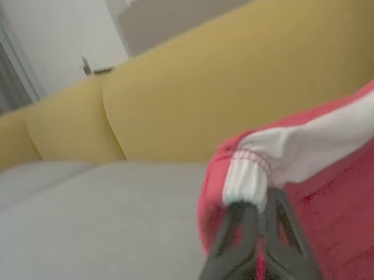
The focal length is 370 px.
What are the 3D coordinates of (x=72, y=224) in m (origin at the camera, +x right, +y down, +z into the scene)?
(-0.240, 0.182, 0.834)

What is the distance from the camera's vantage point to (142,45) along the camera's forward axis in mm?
1728

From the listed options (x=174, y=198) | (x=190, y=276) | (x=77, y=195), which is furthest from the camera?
(x=77, y=195)

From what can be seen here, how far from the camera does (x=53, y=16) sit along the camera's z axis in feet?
7.526

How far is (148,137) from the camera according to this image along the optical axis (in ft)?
4.321

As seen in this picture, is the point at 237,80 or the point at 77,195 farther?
the point at 77,195

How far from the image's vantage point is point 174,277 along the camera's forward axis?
1.584 feet

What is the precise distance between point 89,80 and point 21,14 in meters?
1.345

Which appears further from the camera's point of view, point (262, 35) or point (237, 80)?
point (237, 80)

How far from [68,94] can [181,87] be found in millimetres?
937

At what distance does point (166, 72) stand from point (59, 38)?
148.8 centimetres

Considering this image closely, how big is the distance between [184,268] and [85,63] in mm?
1903

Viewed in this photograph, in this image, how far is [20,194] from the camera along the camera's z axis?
4.977 feet

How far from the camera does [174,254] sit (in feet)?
1.742

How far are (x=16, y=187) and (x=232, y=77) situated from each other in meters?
1.241

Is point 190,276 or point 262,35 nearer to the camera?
point 190,276

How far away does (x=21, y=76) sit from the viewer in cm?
332.5

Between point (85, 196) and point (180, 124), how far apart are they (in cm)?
32.7

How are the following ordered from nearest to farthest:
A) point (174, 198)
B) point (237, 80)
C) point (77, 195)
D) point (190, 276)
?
point (190, 276) → point (174, 198) → point (237, 80) → point (77, 195)

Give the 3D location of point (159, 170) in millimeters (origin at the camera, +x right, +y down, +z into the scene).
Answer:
(-72, 86, 1056)

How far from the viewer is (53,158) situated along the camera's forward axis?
90.95 inches

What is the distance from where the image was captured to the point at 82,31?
2.085 m

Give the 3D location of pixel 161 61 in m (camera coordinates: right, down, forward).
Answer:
(-0.069, -0.226, 1.120)
